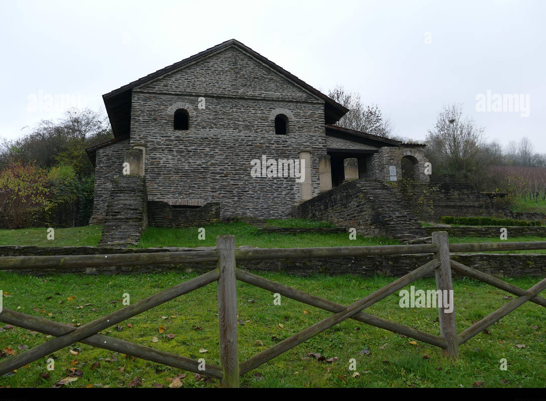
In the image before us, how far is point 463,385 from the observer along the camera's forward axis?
12.0 feet

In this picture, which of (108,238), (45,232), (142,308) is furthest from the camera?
(45,232)

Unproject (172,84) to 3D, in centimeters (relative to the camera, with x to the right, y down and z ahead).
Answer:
(-432, -503, 1717)

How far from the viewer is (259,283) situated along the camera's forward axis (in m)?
3.34

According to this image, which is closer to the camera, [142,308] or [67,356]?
[142,308]

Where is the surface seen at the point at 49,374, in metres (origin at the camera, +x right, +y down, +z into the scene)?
(-2.09, 1.62, 3.79)

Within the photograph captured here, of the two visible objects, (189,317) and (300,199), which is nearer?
(189,317)

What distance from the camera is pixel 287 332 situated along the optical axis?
5025 mm

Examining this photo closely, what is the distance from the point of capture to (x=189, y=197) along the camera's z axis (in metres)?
16.6

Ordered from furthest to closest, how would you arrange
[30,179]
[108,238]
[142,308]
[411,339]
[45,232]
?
[30,179], [45,232], [108,238], [411,339], [142,308]

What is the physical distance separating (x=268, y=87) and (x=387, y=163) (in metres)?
8.47

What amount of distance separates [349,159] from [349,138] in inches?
180

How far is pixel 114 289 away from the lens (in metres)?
6.92

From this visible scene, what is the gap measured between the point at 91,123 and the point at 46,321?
3414cm

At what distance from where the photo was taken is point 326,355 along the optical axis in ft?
14.2

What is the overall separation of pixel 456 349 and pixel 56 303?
5.55m

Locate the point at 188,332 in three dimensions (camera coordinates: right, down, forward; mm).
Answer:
(-1035, 1617, 4942)

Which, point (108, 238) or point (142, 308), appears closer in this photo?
point (142, 308)

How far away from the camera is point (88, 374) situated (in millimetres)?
3784

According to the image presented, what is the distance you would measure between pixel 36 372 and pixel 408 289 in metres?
5.72

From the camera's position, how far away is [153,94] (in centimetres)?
1691

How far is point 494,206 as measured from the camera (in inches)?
800

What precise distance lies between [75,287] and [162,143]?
10456mm
